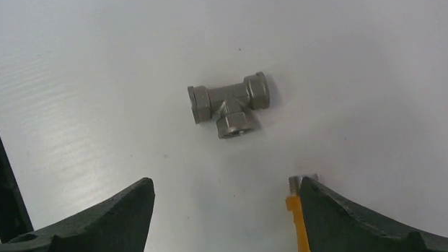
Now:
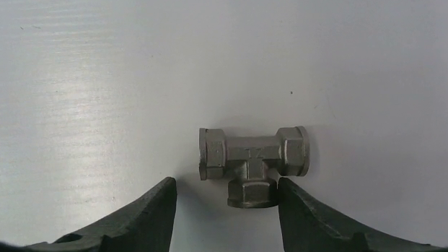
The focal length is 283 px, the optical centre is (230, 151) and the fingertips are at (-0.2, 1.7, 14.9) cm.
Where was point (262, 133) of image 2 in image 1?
[233, 82]
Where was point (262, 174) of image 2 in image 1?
[238, 107]
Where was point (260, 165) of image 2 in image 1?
[235, 101]
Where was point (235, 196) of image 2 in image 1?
[222, 127]
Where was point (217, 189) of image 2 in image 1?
[209, 130]
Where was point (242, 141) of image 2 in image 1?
[219, 89]
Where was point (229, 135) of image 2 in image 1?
[209, 88]
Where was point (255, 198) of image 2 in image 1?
[236, 123]
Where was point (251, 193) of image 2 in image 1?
[232, 121]
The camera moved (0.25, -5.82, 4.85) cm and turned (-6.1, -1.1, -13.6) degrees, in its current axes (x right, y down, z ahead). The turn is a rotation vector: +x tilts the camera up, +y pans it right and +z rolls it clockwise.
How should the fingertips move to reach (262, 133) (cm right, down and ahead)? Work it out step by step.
Match in image 1: (233, 82)
Lens distortion: small
With the camera's turn undone = (233, 82) rotated by (6.1, 1.1, 13.6) degrees = (259, 53)
Parallax in y = 53 − 133 = -80 px
Pixels from centre = 53 − 151 = -98 px
Depth = (focal length × move down − pixels from centre × move ahead) ÷ parallax = (283 × (-5.82) − (-98) × 4.85) ÷ (-80) = (-1647.06 − (-475.3)) ÷ (-80) = -1171.76 ÷ (-80) = 14.6 cm
Right of the camera = (x − centre x) × depth ÷ focal length = (262 − 230) × 14.6 ÷ 283 = 1.7 cm
Down from the camera = (y − centre y) × depth ÷ focal length = (133 − 151) × 14.6 ÷ 283 = -0.9 cm
From the fingertips = (right, down, depth) − fingertips = (1.7, -0.9, 14.6) − (-0.2, 1.7, 14.9) = (1.9, -2.6, -0.3) cm
If I closed now, would that point be between the fingertips? no
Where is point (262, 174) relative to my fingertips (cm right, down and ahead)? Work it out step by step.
Match in image 1: (238, 107)
Lens distortion: small
With the camera's turn undone = (238, 107) rotated by (6.1, 1.1, 13.6) degrees = (258, 80)
Parallax in y = 80 − 174 = -94 px
Pixels from centre = 80 − 151 = -71 px
Depth = (focal length × move down − pixels from centre × move ahead) ÷ parallax = (283 × (-5.82) − (-71) × 4.85) ÷ (-94) = (-1647.06 − (-344.35)) ÷ (-94) = -1302.71 ÷ (-94) = 13.9 cm
Right of the camera = (x − centre x) × depth ÷ focal length = (262 − 230) × 13.9 ÷ 283 = 1.6 cm
Down from the camera = (y − centre y) × depth ÷ focal length = (174 − 151) × 13.9 ÷ 283 = 1.1 cm
From the fingertips = (right, down, depth) − fingertips = (1.6, 1.1, 13.9) − (-0.2, 1.7, 14.9) = (1.8, -0.6, -1.0) cm
If I closed now, would that point be between the fingertips? maybe
